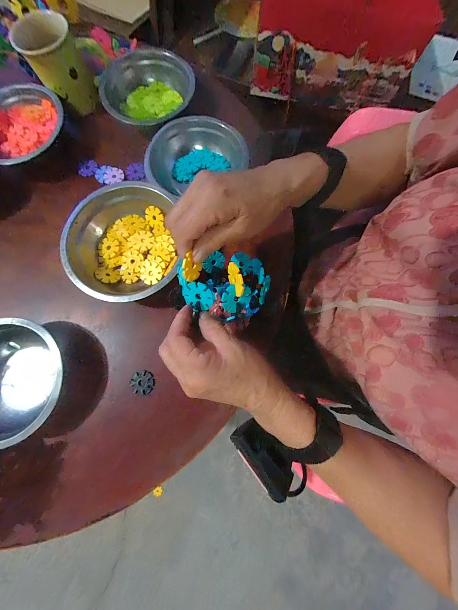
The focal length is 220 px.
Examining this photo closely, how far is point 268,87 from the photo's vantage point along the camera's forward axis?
0.585 metres

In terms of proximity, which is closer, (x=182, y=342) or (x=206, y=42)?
(x=182, y=342)

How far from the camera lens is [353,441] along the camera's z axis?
0.677 feet

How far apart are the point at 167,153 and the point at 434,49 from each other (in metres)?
0.859

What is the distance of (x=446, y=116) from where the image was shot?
0.196 m

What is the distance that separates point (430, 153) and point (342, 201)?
84 millimetres

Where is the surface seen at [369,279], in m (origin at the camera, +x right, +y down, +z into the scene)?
(0.143, -0.026, 0.224)

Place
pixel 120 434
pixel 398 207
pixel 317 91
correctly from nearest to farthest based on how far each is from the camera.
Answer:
pixel 398 207 → pixel 120 434 → pixel 317 91

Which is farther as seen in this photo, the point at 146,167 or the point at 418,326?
the point at 146,167

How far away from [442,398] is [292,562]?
0.975 metres

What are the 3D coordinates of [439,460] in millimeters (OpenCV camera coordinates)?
(160, 118, 168)

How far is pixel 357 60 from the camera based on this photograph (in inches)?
19.95

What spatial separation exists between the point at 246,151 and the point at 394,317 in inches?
11.89

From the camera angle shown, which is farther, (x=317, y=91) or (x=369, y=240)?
(x=317, y=91)

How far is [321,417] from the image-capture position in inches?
8.20

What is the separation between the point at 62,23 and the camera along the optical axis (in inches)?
12.13

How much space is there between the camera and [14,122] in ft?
1.136

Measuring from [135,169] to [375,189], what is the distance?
347 millimetres

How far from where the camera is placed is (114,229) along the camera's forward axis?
0.327 meters

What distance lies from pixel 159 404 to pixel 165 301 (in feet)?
0.455

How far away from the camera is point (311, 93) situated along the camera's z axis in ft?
1.914

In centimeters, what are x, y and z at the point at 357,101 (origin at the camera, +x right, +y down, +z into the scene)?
(34.0, -53.7, 58.3)

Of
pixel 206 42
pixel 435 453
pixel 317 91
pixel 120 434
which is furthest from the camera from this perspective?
pixel 206 42
